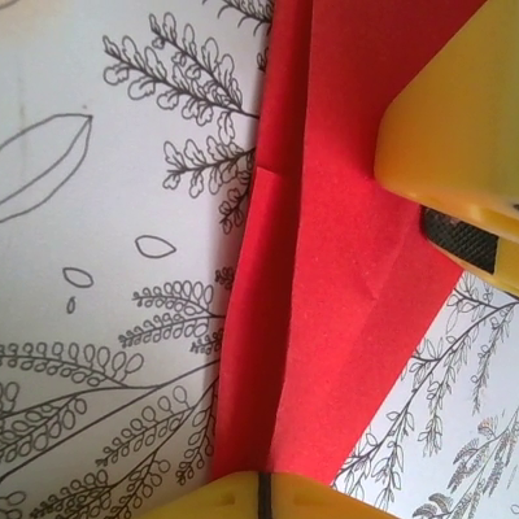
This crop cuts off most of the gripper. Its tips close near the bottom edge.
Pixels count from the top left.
Identify whether the red paper at <341, 286> is left or right of the gripper in the image. Reply in plain English.
Right for the red paper at <341, 286>.
To center the gripper's aim on the red paper at <341, 286>, which vertical direction in the camera picture? Reply in plain English.
It has to go up to point at the red paper at <341, 286>.
From the tips of the fingers, how far forward along the approach axis is the red paper at <341, 286>? A rough figure will do. Reply in plain English.
0.03m in the pointing direction.
